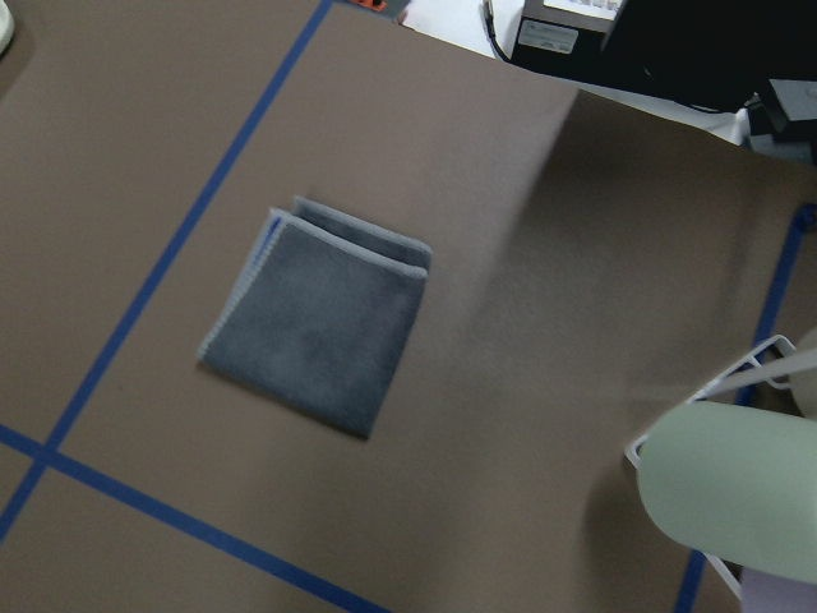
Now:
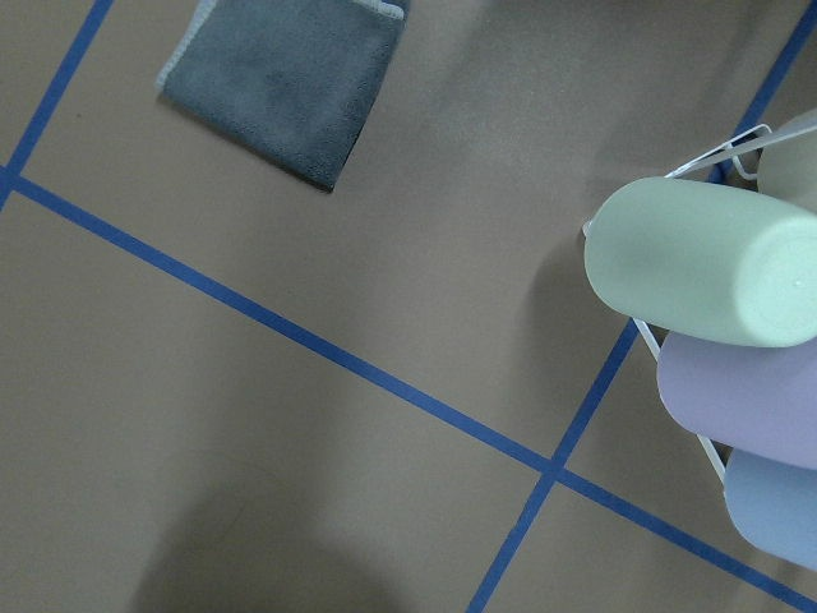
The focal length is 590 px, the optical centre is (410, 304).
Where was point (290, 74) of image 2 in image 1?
[323, 332]
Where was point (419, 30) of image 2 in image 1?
[440, 283]
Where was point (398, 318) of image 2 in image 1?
[449, 571]
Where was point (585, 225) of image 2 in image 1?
[627, 450]
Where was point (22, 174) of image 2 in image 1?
[59, 450]
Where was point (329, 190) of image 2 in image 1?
[367, 439]
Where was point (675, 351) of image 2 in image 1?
[762, 592]
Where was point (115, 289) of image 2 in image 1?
[147, 566]
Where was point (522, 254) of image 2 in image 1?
[569, 487]
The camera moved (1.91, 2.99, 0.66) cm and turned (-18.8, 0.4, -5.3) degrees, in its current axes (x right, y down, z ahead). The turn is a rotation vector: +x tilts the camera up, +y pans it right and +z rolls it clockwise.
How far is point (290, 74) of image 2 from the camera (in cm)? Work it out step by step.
Match in image 1: (323, 332)
Lens distortion: small
With the camera's turn undone = (323, 332) rotated by (18.8, -0.4, 5.3) degrees = (322, 125)
Disparity in y = 125 - 74 = 51 px
Pixels from centre = 125 - 304 = -179 px
Depth = (focal length × move down - pixels from centre × move ahead) / disparity = (590 × 2.99 - (-179) × 0.66) / 51 = (1764.1 - (-118.14)) / 51 = 1882.24 / 51 = 36.9 cm
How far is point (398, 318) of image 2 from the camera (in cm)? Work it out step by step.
Match in image 1: (449, 571)
Lens distortion: small
With the camera's turn undone = (449, 571) rotated by (18.8, -0.4, 5.3) degrees = (427, 364)
Disparity in y = 364 - 318 = 46 px
Pixels from centre = 364 - 304 = 60 px
Depth = (focal length × move down - pixels from centre × move ahead) / disparity = (590 × 2.99 - 60 × 0.66) / 46 = (1764.1 - 39.6) / 46 = 1724.5 / 46 = 37.5 cm
